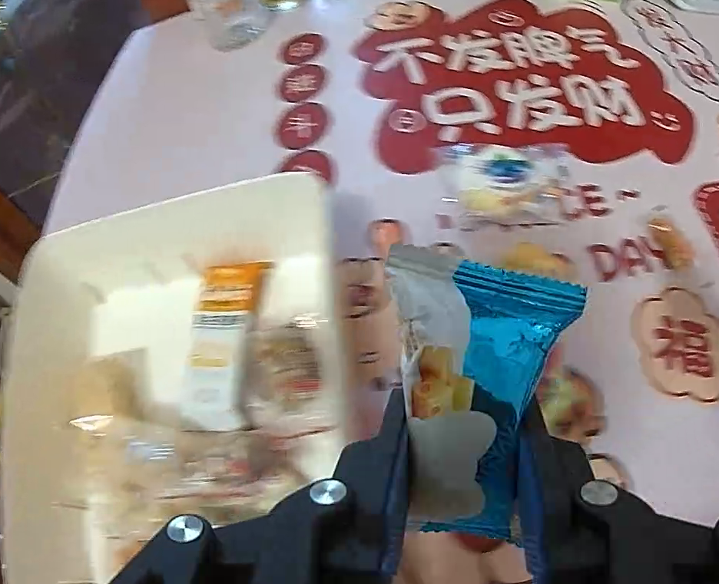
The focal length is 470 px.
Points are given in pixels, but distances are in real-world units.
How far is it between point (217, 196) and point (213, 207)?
0.036ft

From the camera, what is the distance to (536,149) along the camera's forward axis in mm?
362

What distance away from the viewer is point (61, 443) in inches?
11.33

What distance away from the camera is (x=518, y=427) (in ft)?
0.314

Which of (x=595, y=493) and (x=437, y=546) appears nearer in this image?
(x=595, y=493)

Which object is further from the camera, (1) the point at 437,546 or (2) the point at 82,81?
(2) the point at 82,81

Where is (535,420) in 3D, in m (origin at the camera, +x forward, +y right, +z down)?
(0.097, 0.038, 0.029)

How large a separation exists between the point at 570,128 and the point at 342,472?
38.0cm

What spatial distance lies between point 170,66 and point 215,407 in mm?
448

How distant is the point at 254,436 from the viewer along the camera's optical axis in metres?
0.263

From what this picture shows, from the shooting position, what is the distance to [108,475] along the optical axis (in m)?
0.253

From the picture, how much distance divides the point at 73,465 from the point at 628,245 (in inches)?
17.77

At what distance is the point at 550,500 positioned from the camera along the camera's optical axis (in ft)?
0.239

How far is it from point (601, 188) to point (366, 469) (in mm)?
332

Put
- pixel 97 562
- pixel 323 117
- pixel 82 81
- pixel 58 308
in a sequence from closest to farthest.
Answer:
pixel 97 562, pixel 58 308, pixel 323 117, pixel 82 81

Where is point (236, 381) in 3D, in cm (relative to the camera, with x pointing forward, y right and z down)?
(28.9, -7.9, 5.6)

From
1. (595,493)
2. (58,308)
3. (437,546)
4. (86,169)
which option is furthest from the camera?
(86,169)

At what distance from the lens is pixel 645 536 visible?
56 millimetres

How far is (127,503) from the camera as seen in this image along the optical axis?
0.772ft

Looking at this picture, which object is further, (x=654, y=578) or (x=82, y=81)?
(x=82, y=81)

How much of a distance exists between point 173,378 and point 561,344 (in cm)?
27.2

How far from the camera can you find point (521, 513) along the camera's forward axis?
8.4 cm

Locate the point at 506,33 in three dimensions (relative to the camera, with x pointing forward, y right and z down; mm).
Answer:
(442, 149, -285)
